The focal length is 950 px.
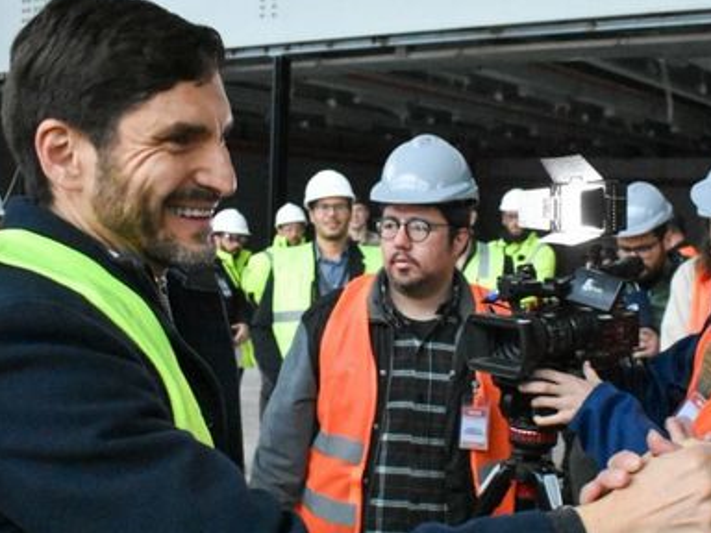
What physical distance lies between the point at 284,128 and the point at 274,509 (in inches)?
220

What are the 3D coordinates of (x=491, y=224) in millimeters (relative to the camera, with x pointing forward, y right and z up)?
(18918, 2726, 831)

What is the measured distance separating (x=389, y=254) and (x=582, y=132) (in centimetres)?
1056

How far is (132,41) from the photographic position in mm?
1181

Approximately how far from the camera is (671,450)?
1.23m

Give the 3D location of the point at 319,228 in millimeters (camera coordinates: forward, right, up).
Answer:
(5785, -212, 227)

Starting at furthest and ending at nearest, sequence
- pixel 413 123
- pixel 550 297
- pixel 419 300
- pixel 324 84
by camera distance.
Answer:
1. pixel 413 123
2. pixel 324 84
3. pixel 419 300
4. pixel 550 297

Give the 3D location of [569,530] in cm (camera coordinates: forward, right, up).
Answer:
(100, 23, -28)

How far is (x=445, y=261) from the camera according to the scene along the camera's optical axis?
2643 mm

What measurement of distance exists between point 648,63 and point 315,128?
7432 millimetres

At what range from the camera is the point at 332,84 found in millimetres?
9436

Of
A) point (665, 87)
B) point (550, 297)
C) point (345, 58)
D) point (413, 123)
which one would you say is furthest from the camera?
point (413, 123)

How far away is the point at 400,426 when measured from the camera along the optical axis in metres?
2.43

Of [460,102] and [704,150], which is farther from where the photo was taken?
[704,150]

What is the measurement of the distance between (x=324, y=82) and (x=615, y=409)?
25.7 ft

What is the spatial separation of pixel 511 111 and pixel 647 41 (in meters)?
5.73

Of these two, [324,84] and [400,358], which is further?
[324,84]

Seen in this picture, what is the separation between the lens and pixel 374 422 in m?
2.42

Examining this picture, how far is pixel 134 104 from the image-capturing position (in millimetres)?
1185

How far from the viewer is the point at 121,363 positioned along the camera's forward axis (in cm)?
99

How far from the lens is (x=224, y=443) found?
1254 mm

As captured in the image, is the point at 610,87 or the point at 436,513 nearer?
the point at 436,513

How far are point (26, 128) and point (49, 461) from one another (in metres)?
0.49
